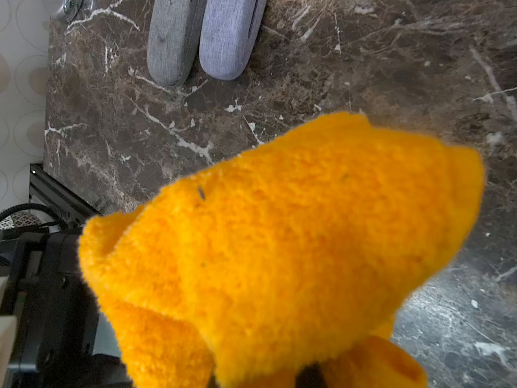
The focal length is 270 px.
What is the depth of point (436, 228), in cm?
6.7
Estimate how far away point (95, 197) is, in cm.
49.1
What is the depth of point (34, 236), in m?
0.170
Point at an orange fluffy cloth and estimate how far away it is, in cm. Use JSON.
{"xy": [255, 277], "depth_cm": 6.2}
